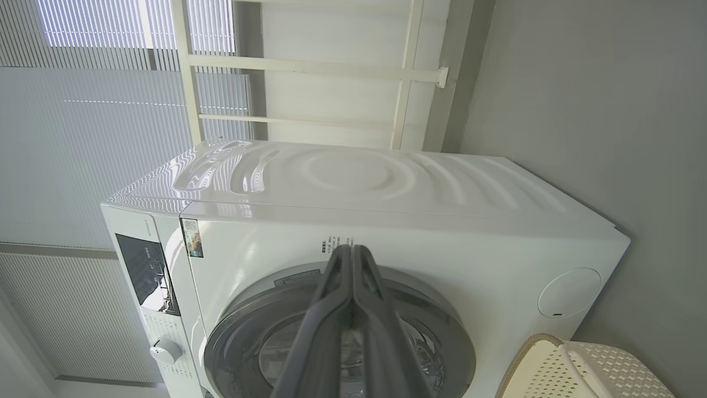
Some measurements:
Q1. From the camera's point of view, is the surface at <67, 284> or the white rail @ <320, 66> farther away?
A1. The surface at <67, 284>.

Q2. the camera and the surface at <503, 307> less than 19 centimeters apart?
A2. No.

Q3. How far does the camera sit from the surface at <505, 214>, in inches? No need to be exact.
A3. Approx. 18 inches.

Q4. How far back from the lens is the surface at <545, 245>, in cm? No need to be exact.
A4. Approx. 42 centimeters.

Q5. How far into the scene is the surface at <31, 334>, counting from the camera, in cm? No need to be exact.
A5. Approx. 163 centimeters.

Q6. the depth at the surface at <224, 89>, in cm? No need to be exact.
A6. Approx. 109 centimeters.

